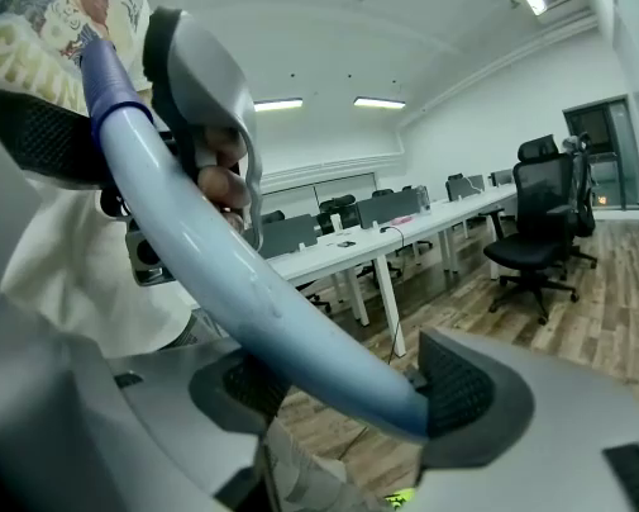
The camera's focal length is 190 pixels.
- I want to know how far the surface at (330, 268) is from the camera. (in meters)
- Roughly 0.93 m.
- the depth at the surface at (333, 115) (meters)?
- Roughly 3.82 m.
- Estimate how far from the lens the surface at (415, 131) is. (in meters)
- Roughly 3.84 m.
- Find the depth of the surface at (289, 276). (in meters)
- Roughly 0.90 m.
